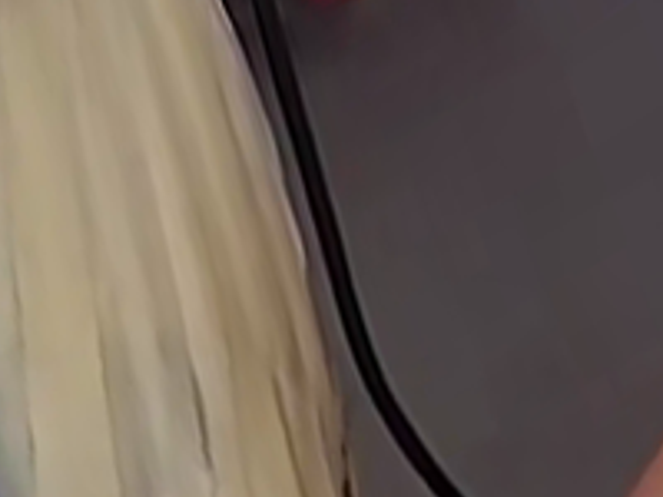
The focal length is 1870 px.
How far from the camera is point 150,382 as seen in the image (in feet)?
1.103

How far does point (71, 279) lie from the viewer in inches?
13.86

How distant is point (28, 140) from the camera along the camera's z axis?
38.5cm

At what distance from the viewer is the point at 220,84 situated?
424 mm

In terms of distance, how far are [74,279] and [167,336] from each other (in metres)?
0.023

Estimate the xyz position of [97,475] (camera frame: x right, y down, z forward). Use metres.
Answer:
(-0.040, 0.039, 0.317)

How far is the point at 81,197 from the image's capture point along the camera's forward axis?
369 millimetres

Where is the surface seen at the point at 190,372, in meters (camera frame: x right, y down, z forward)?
(-0.026, 0.023, 0.341)

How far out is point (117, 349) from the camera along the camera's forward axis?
33.9 centimetres

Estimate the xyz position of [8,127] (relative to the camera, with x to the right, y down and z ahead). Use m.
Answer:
(-0.068, -0.026, 0.389)

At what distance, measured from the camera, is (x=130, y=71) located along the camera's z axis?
0.413 metres

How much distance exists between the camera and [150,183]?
0.376 metres

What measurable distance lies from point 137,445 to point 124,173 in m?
0.074

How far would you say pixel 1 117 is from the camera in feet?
1.281

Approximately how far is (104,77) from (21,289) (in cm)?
7.4
